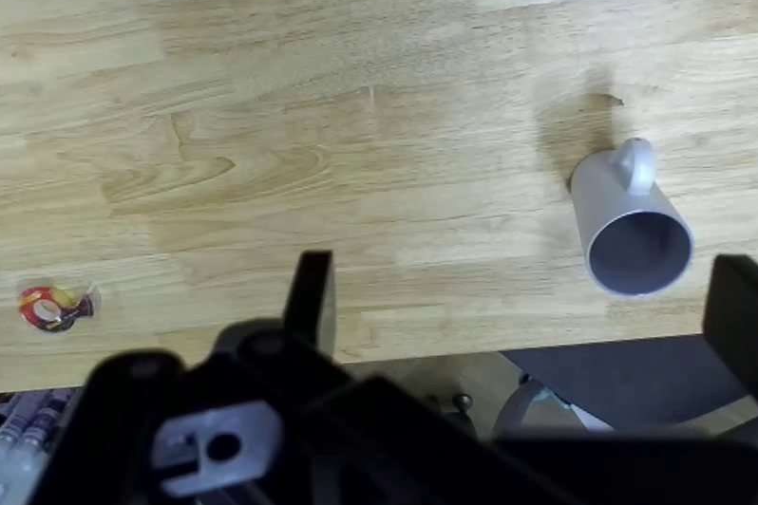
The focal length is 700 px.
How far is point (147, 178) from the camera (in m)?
0.700
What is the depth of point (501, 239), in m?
0.709
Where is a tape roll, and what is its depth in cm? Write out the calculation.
Pixel: (50, 308)
Endpoints: (18, 309), (94, 309)
Size in pixels = 94 - 18 = 76 px
True size ~ 8.1 cm
Depth = focal length * true size / size in pixels = 700 * 8.1 / 76 = 74.6 cm
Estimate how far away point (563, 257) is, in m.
0.715
